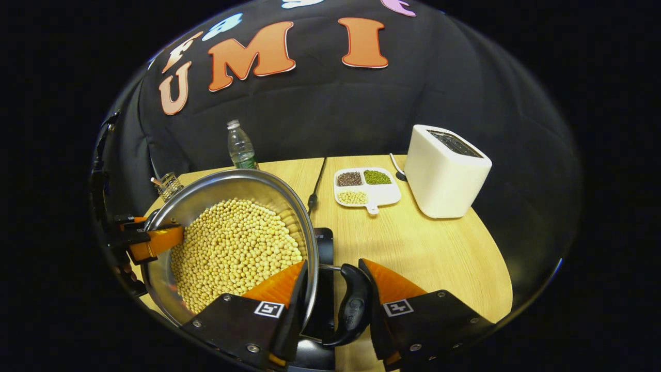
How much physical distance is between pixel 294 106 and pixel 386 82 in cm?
31.7

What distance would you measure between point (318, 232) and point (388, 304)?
18.4cm

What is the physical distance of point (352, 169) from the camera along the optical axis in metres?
0.45

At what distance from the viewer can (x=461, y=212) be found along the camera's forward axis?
0.867 feet

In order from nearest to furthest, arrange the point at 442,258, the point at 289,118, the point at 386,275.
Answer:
the point at 386,275, the point at 442,258, the point at 289,118

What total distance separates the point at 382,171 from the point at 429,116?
1.124ft

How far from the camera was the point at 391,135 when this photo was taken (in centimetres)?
54.6

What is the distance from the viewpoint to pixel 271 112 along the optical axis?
0.49m

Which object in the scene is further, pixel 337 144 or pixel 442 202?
pixel 337 144

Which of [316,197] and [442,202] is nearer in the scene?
[442,202]

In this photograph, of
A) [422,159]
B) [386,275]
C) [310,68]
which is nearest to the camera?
[386,275]

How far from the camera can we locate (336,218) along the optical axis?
0.32m

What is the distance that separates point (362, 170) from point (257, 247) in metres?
0.34

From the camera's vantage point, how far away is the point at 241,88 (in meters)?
0.41

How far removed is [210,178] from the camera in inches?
7.94

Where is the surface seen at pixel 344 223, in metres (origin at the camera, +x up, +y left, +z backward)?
(-0.074, -0.023, -0.310)

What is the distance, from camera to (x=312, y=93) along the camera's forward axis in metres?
0.44

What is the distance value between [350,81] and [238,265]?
0.58m

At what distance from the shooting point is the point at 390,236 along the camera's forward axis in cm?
27.4

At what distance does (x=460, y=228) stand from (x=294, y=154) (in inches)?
23.61

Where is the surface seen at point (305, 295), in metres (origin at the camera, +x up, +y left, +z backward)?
(-0.080, 0.018, -0.088)

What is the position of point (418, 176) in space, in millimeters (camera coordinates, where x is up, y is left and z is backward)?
(31, -185, -321)

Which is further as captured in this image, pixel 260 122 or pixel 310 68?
pixel 260 122
